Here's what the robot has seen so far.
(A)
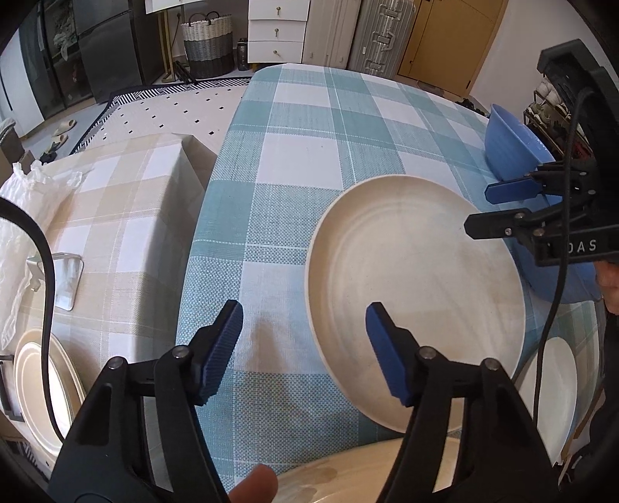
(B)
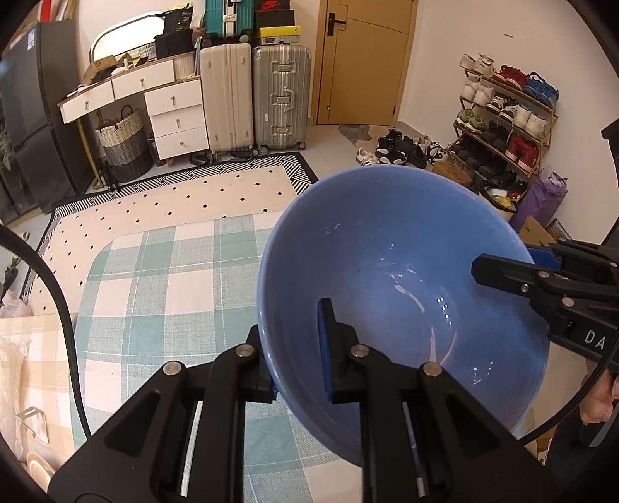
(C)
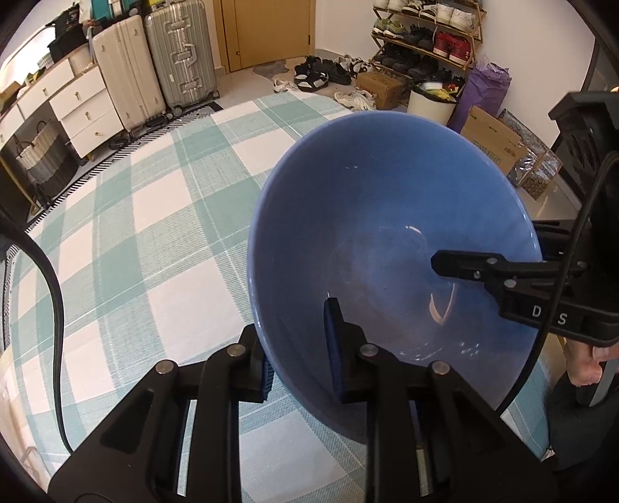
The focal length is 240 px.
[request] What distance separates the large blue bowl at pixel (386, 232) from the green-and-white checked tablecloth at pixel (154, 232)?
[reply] About 11.4 inches, straight-line.
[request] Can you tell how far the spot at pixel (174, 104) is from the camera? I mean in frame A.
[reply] Maybe 50.3 inches.
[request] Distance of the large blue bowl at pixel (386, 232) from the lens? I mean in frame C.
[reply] 7.1 inches from the camera.
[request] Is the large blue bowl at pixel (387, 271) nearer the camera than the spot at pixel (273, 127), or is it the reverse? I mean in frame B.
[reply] Going with the large blue bowl at pixel (387, 271).
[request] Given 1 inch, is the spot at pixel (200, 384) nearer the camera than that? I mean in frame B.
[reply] no
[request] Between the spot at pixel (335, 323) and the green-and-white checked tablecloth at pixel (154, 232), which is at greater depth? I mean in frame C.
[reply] My answer is the green-and-white checked tablecloth at pixel (154, 232).
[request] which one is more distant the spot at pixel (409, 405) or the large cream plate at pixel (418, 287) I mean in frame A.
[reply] The large cream plate at pixel (418, 287), it's more distant.
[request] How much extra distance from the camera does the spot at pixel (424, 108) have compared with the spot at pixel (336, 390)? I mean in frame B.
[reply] I'd say 80.6 inches.
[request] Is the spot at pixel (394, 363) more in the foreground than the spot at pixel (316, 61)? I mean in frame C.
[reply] yes
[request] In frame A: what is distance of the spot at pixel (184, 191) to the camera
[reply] About 16.3 inches.
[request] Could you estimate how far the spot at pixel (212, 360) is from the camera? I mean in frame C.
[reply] It's roughly 2.8 inches from the lens.
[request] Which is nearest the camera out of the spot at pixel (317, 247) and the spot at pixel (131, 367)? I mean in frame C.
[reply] Going with the spot at pixel (317, 247).
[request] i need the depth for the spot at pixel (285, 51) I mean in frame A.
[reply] 57.0 inches from the camera.
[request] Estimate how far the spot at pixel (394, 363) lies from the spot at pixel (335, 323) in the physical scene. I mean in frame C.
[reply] That's roughly 1.3 inches.
